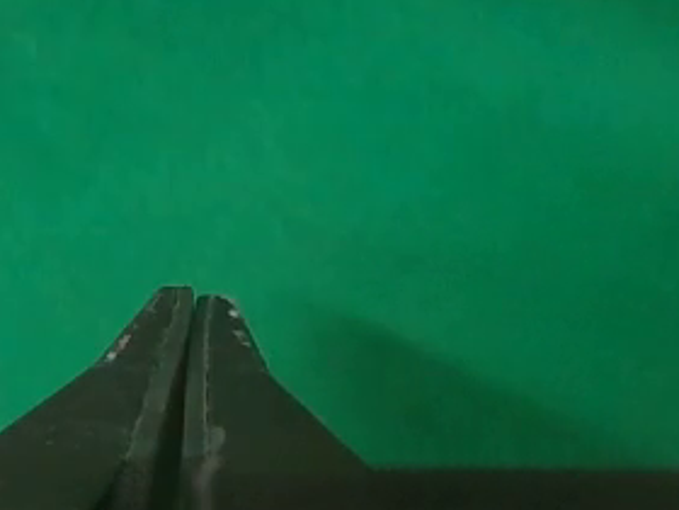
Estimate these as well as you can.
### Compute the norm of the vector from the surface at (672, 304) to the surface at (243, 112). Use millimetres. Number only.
95

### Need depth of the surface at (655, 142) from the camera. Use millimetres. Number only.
173

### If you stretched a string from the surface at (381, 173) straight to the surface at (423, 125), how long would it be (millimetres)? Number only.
14

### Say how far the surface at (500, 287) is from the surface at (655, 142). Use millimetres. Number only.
40

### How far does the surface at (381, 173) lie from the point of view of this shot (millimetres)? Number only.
198

